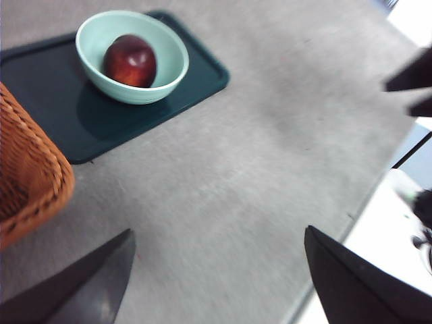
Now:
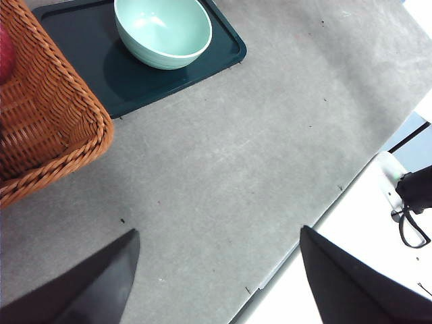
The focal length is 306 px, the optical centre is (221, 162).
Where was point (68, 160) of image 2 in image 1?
[16, 222]
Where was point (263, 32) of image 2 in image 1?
[246, 56]
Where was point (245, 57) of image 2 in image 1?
[228, 83]
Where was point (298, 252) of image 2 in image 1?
[310, 298]
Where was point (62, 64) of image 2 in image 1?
[14, 110]
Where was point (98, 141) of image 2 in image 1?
[55, 194]
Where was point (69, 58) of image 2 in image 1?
[31, 102]
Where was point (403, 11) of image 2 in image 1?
[391, 22]
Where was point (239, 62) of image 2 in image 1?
[223, 89]
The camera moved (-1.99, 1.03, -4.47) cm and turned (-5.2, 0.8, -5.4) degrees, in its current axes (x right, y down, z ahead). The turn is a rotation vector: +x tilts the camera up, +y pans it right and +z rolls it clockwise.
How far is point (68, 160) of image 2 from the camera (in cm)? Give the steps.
Match in image 1: (16, 222)
Lens distortion: small
Without the rotation = (16, 222) rotated by (5.2, -0.8, 5.4) degrees = (9, 174)
Disparity in x = 9 - 68 = -59 px
Pixels from centre = 9 - 221 = -212 px
Depth = (focal length * move right - pixels from centre * move ahead) / disparity = (306 * (-1.99) - (-212) * (-4.47)) / (-59) = (-608.94 - 947.64) / (-59) = -1556.58 / (-59) = 26.4 cm
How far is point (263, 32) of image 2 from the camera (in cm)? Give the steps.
Match in image 1: (246, 56)
Lens distortion: small
Without the rotation = (246, 56) rotated by (5.2, -0.8, 5.4) degrees = (254, 27)
Disparity in x = 254 - 263 = -9 px, too small to triangulate
Estimated depth ~ 53.5 cm
